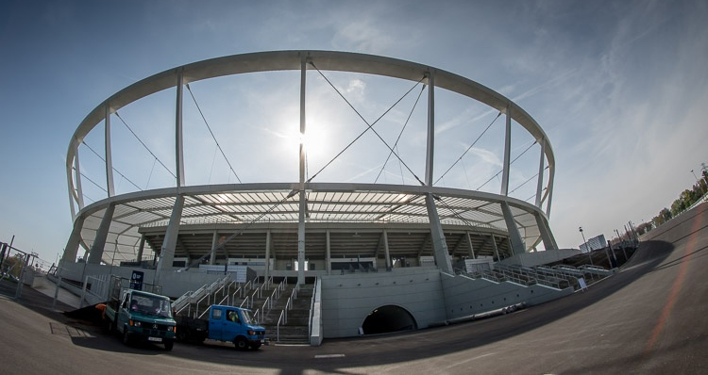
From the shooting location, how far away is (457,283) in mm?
22703

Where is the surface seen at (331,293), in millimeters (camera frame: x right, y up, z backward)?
(-1565, -7490, -21828)

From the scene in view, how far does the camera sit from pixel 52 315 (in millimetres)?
11477

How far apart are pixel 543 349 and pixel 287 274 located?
37.3m

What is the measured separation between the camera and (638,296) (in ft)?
30.8

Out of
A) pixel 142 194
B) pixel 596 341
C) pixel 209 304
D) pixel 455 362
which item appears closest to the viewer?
pixel 596 341

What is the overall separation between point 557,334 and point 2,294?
2009cm

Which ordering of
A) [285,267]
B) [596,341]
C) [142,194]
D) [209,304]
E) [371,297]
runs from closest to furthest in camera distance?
[596,341] → [209,304] → [371,297] → [142,194] → [285,267]

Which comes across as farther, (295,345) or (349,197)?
(349,197)

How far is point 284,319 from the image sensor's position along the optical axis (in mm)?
16562

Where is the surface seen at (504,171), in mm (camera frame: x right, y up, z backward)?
(15705, 1625, -32281)

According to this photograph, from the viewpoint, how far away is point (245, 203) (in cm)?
3362

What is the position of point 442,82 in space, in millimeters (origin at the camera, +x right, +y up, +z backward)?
(8551, 10197, -29984)

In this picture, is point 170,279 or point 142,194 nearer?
point 170,279

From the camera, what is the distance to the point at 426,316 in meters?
23.0

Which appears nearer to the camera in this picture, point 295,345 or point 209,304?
point 295,345

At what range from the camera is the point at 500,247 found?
177 ft

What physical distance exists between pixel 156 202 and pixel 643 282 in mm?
38908

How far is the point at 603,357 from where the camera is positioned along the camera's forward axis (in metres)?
5.02

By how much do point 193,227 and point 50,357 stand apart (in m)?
39.1

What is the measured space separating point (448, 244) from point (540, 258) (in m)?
17.9

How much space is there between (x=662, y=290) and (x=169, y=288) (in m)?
27.1

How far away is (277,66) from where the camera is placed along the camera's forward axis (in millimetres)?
27375
